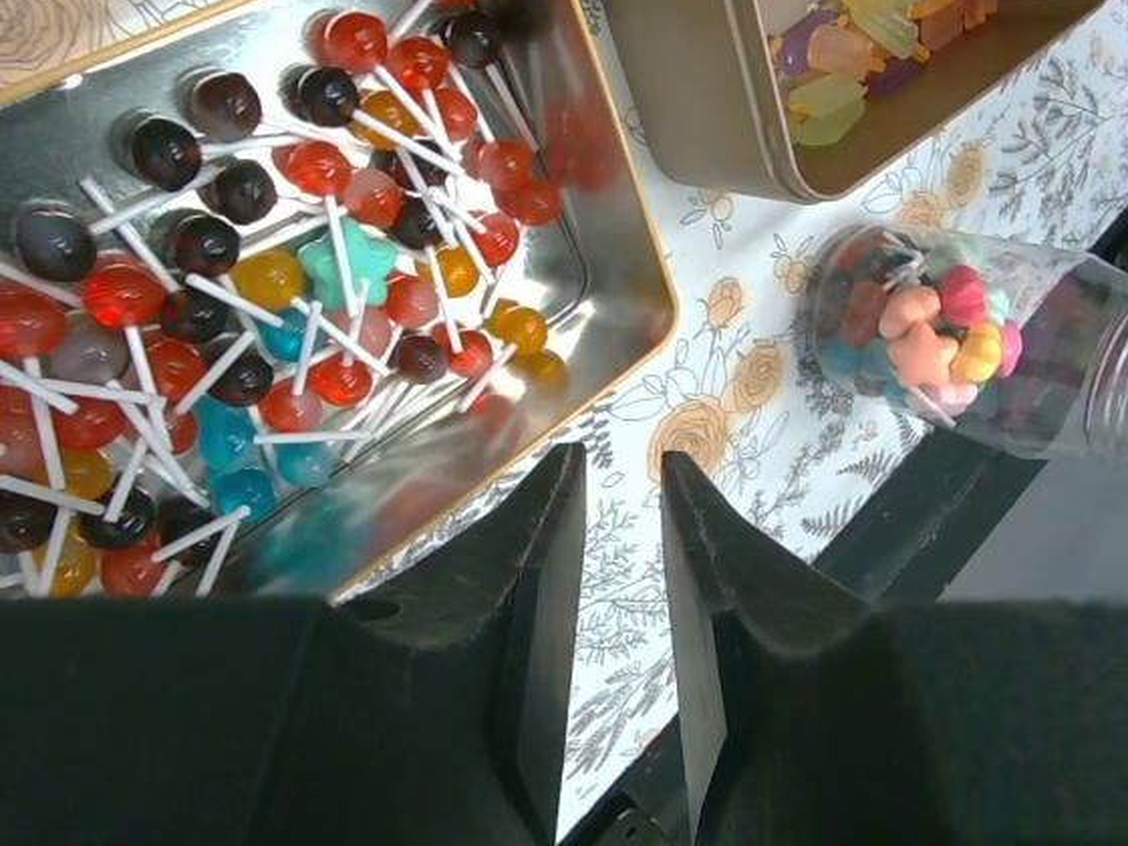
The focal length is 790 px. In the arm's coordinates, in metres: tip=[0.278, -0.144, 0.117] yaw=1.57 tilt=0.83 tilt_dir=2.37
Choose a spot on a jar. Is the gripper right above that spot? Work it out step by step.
Jar: pixel (1032, 351)
Spot straight below the gripper: (431, 355)
Gap right in the picture: about 0.178 m
Gap up in the picture: about -0.012 m
Picture right, in the arm's axes = (cos(yaw), sin(yaw)) = (cos(1.57), sin(1.57)) = (0.001, 1.000)
Picture up, in the arm's axes = (-sin(yaw), cos(yaw)) = (-1.000, 0.001)
Move = gap right * picture right + gap up * picture up = 0.178 * (0.001, 1.000) + (-0.012) * (-1.000, 0.001) = (0.012, 0.178) m
New position = tip + move = (0.278, -0.144) + (0.012, 0.178) = (0.290, 0.034) m
Length of the move = sqrt(0.012^2 + 0.178^2) = 0.178 m
Lined up (within 0.02 m)? 0.178 >= 0.02, so no
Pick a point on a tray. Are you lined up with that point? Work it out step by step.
Tray: pixel (593, 272)
Spot straight below the gripper: (431, 355)
Gap right in the picture: about 0.056 m
Gap up in the picture: about 0.016 m
Picture right, in the arm's axes = (cos(yaw), sin(yaw)) = (cos(1.57), sin(1.57)) = (0.001, 1.000)
Picture up, in the arm's axes = (-sin(yaw), cos(yaw)) = (-1.000, 0.001)
Move = gap right * picture right + gap up * picture up = 0.056 * (0.001, 1.000) + 0.016 * (-1.000, 0.001) = (-0.016, 0.056) m
New position = tip + move = (0.278, -0.144) + (-0.016, 0.056) = (0.262, -0.088) m
Length of the move = sqrt((-0.016)^2 + 0.056^2) = 0.058 m
Lined up (within 0.02 m)? 0.058 >= 0.02, so no
